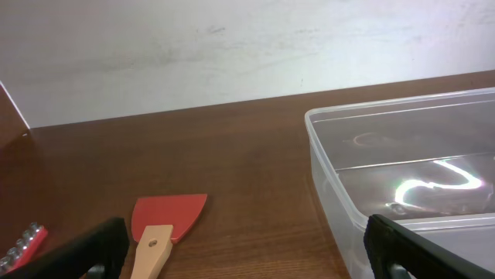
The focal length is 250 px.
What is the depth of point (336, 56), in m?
0.575
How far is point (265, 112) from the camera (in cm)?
55.2
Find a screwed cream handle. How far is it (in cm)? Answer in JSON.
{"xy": [155, 245], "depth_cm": 27.3}
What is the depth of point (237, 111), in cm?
57.2
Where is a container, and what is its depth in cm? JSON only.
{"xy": [403, 150], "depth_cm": 35.1}
